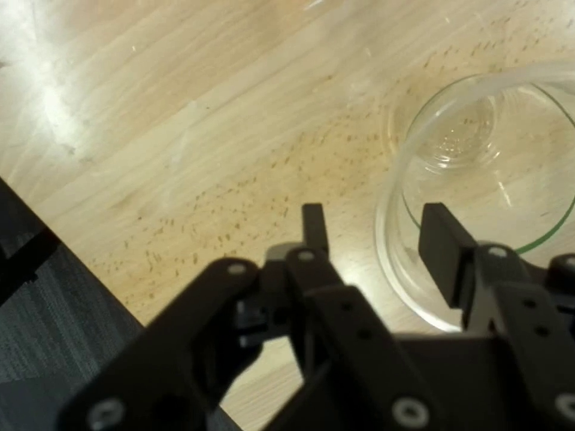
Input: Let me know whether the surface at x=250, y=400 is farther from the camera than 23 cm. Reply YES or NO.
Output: YES
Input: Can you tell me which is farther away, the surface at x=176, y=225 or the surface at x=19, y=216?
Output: surface at x=19, y=216
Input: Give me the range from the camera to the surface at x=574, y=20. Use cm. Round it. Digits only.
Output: 21
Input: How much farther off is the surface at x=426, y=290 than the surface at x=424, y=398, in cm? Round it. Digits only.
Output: 20
